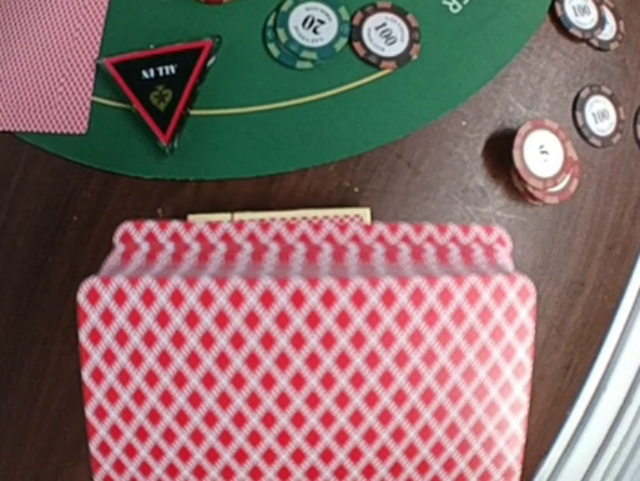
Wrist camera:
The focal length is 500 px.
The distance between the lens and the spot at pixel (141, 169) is 252 mm.
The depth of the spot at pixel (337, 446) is 64 mm.
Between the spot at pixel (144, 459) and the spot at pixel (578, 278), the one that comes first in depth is the spot at pixel (144, 459).
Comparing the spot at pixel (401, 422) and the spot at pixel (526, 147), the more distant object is the spot at pixel (526, 147).
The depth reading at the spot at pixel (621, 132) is 277 mm.
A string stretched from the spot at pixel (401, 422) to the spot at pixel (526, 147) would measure 228 mm.
